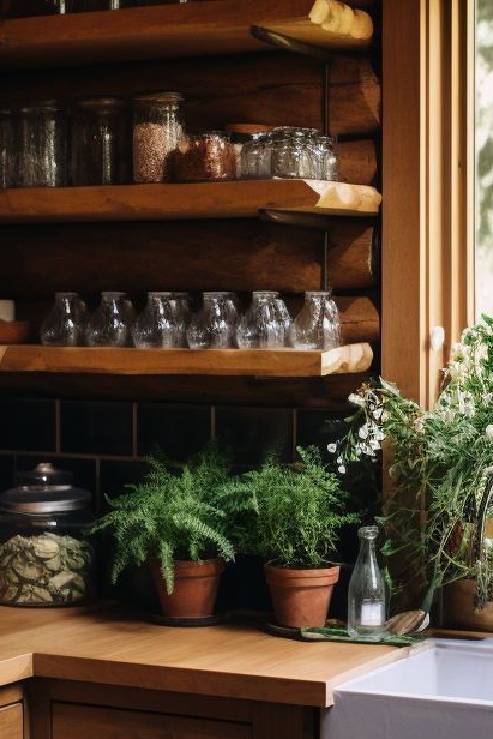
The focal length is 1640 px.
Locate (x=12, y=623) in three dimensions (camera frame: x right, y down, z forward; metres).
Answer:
(-0.48, 0.52, 3.39)

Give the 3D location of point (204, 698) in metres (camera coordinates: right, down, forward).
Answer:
(-0.08, 0.60, 2.98)

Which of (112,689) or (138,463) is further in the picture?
(138,463)

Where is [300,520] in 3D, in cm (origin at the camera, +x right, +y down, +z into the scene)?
(11, 30, 328)

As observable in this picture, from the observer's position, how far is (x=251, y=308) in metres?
3.37

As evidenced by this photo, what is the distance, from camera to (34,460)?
396 centimetres

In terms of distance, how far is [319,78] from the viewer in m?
3.53

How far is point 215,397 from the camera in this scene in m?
3.71

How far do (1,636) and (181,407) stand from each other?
744 mm

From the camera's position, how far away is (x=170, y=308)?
3.44 meters

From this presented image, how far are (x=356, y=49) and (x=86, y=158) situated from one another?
63 cm

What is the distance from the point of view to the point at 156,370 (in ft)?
11.0

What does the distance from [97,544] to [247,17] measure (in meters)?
1.24

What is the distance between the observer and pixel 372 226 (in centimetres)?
349

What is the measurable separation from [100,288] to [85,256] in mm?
90

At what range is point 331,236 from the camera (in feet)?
11.6

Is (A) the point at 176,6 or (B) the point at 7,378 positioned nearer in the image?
(A) the point at 176,6

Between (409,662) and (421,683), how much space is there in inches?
2.8

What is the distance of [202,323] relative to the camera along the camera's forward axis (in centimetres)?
340

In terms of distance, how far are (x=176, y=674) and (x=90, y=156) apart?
1.22m
